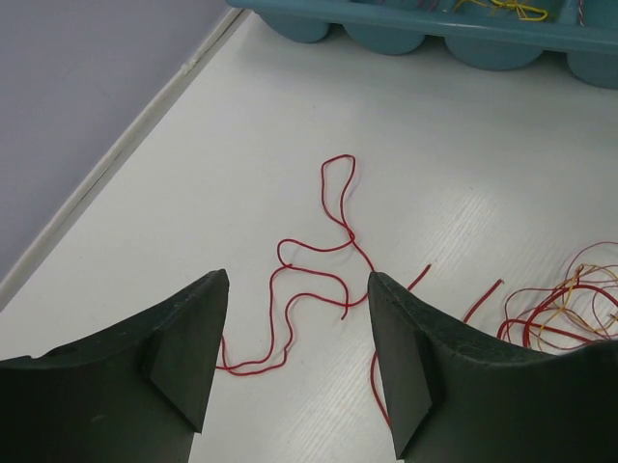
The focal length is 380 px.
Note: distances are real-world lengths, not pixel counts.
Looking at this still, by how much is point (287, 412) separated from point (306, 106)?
0.363 meters

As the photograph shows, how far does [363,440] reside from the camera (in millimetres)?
356

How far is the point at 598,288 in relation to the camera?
30.9cm

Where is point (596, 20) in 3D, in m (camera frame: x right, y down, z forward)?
(0.291, -0.221, 0.384)

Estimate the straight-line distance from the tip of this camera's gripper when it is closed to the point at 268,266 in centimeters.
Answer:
28.9

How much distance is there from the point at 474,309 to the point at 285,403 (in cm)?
21.1

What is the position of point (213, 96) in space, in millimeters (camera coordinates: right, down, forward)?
(-139, -199, 534)

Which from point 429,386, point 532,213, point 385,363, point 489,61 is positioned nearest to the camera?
point 429,386

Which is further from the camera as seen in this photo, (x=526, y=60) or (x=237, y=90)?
(x=237, y=90)

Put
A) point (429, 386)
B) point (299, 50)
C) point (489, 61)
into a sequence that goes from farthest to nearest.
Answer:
point (299, 50)
point (489, 61)
point (429, 386)

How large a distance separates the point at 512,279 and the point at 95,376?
1.247 feet

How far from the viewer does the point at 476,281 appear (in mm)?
372

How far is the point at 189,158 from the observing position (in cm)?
51.2

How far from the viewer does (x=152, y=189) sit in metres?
0.513

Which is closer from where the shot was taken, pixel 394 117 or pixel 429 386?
pixel 429 386

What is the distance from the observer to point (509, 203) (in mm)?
385

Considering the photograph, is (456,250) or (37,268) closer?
(456,250)

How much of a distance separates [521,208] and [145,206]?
456 mm

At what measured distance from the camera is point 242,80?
528 mm

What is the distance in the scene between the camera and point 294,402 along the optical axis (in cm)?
38.3

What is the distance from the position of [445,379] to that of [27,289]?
618 millimetres

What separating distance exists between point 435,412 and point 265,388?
0.351 meters

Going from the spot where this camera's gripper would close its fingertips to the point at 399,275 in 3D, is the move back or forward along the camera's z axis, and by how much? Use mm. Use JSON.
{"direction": "forward", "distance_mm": 244}

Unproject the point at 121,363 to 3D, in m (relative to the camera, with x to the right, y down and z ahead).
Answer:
(-0.036, 0.024, 0.070)

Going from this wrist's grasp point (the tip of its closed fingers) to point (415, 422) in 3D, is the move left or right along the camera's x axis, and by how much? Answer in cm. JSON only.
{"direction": "right", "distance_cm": 3.0}

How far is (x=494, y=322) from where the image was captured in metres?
0.357

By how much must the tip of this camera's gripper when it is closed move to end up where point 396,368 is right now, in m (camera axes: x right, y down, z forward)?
(0.030, 0.021, -0.043)
